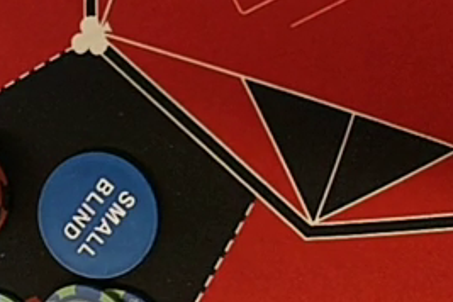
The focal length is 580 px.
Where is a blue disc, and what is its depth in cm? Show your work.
Pixel: (97, 204)
Opposite edges: (98, 153), (98, 279)
Apparent size = 279 - 153 = 126 px
Real size ≈ 4.8 cm
Distance from the camera = focal length × real size / apparent size = 580 × 4.8 / 126 = 22.1 cm
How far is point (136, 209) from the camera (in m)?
0.212
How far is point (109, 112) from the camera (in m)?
0.222
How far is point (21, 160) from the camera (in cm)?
22.9
